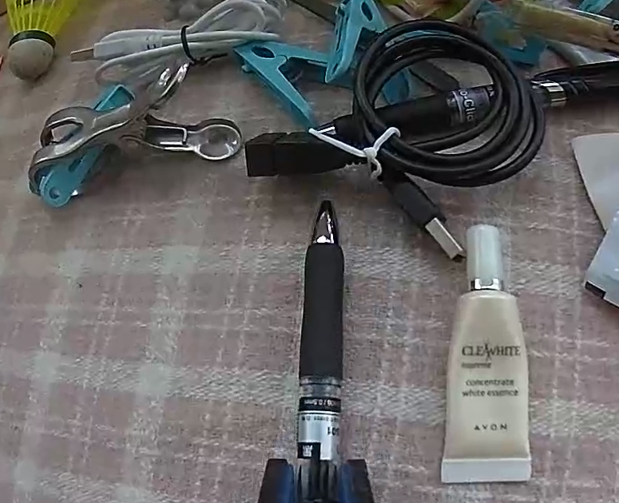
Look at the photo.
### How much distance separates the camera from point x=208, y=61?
~19.5 centimetres

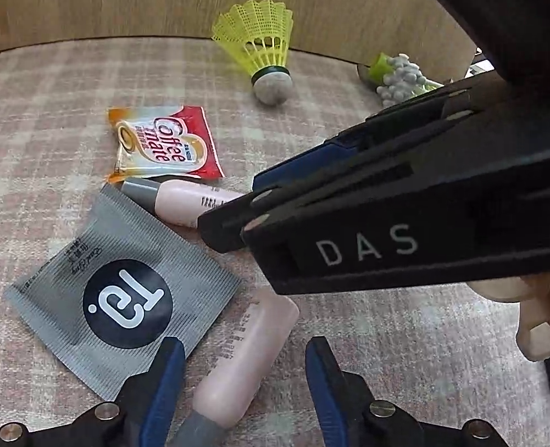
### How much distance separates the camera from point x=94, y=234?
~11.8 centimetres

